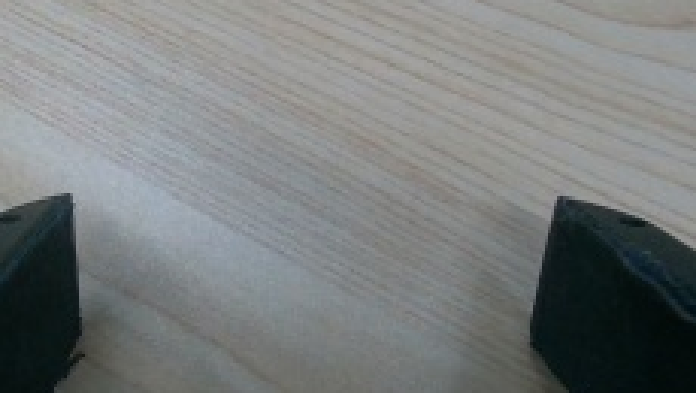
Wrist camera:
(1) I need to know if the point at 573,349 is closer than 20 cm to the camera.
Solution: Yes
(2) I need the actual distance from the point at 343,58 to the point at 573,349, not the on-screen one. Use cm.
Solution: 7.1 cm
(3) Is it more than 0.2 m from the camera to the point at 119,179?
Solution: No
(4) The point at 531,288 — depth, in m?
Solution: 0.113 m
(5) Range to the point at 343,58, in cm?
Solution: 13.3 cm
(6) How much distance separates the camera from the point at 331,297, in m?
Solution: 0.107 m
